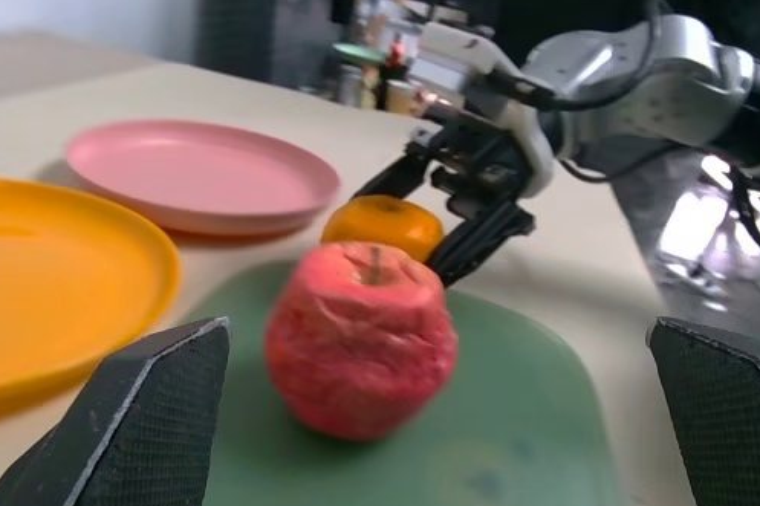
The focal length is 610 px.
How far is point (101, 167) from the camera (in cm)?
43.5
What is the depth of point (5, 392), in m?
0.221
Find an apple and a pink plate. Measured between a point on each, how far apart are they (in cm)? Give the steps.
Apple: at (360, 330), depth ≈ 21.5 cm
Pink plate: at (121, 161), depth ≈ 45.4 cm
Offset across the image ≈ 22.1 cm
Depth offset = 45.4 − 21.5 = 23.9 cm
Distance = √(offset across the image² + depth offset²) = √(22.1² + 23.9²) = 32.6 cm
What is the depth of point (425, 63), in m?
0.308
